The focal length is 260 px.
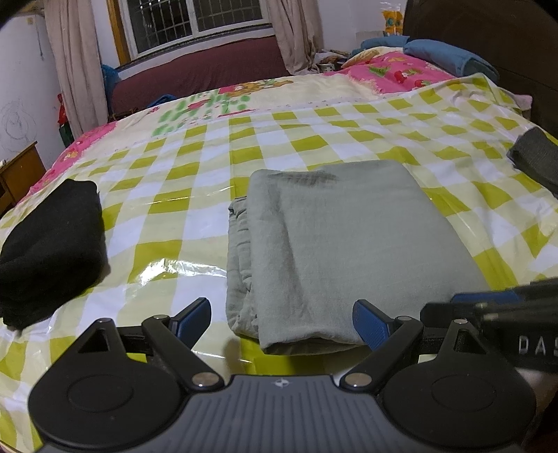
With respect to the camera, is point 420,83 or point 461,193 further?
point 420,83

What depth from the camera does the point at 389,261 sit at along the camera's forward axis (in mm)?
181

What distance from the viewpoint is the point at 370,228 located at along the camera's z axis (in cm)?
21.4

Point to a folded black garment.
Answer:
[52,244]

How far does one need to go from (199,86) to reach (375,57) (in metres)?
1.466

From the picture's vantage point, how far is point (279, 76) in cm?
177.4

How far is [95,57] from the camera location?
1352mm

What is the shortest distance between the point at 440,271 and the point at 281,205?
0.148m

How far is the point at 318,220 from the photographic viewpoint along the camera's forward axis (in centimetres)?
22.6

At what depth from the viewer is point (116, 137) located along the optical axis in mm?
732

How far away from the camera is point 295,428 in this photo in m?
0.044

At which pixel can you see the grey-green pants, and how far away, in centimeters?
(335, 244), 20.1 centimeters

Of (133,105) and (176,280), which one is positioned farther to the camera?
(133,105)

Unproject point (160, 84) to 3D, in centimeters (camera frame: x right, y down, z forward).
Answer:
(-98.9, -130.6, 167.9)

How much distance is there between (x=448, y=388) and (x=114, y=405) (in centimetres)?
8.3

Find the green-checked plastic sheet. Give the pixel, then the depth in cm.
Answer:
[195,167], 40.6 cm

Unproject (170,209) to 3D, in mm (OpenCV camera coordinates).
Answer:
(-140, -43, 307)

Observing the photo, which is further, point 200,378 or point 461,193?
point 461,193

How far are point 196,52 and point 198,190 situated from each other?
2083 mm

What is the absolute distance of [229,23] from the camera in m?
1.625
